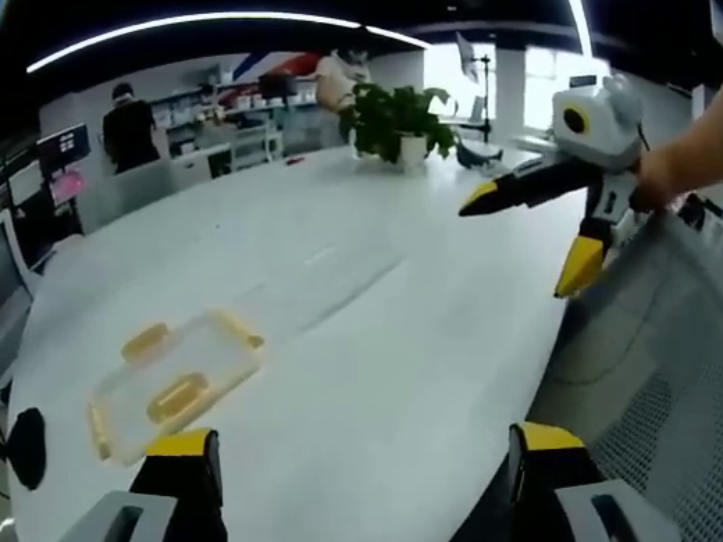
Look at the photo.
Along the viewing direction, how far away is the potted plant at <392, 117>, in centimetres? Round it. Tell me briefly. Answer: About 74 centimeters from the camera.
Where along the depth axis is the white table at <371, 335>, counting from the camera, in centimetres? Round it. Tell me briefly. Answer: About 28 centimeters from the camera.
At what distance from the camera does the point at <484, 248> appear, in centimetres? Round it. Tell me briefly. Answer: 43 centimeters.
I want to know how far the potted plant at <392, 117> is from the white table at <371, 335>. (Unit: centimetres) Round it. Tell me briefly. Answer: It's about 68 centimeters.
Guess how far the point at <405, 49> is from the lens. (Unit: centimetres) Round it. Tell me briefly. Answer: Close to 473 centimeters.
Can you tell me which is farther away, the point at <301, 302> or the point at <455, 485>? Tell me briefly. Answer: Looks like the point at <301, 302>.
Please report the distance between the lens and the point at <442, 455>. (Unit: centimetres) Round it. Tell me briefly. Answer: 17 centimeters from the camera.
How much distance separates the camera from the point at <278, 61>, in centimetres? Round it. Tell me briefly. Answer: About 445 centimeters from the camera.
